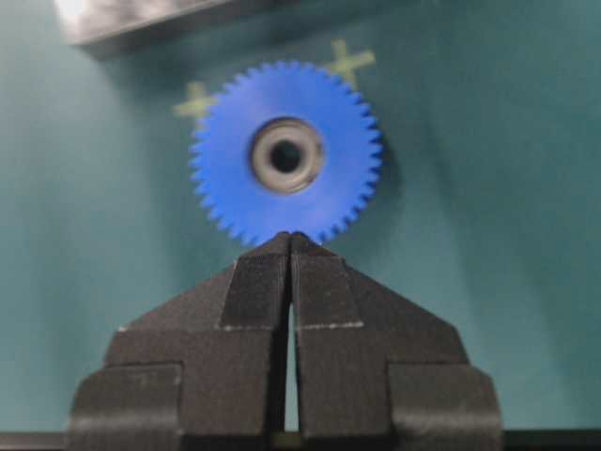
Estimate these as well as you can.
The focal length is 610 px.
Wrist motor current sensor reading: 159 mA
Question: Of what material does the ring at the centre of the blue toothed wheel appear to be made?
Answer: Metal

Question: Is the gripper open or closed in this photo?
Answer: The gripper is closed.

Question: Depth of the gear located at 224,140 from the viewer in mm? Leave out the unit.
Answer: 268

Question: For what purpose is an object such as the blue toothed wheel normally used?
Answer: Transmitting rotation between machine parts

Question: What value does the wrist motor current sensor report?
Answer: The wrist motor current sensor reports 159 mA.

